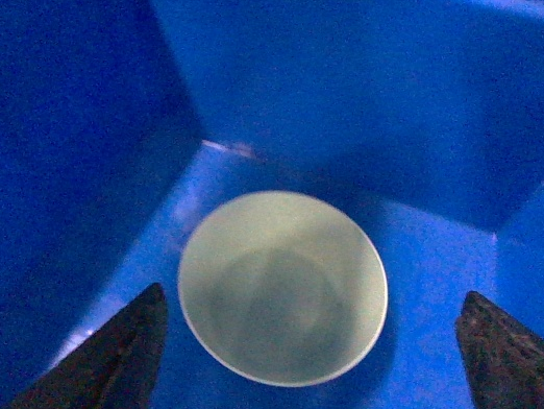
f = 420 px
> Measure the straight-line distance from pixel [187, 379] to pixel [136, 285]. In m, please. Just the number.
0.072
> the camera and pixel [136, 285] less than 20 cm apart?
no
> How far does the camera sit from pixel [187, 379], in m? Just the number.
0.241
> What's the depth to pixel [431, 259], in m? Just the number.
0.318
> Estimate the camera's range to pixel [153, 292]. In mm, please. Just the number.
94
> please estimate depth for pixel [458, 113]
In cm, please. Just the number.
27.6
